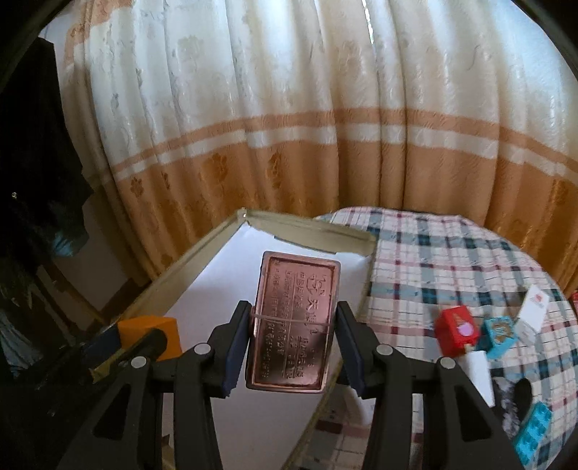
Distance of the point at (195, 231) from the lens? 677 mm
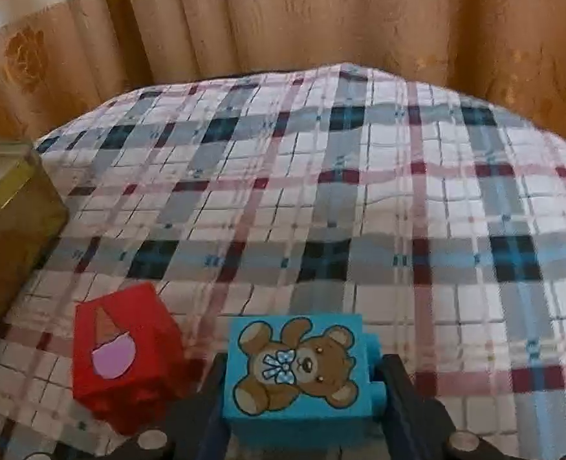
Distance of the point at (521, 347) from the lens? 118 mm
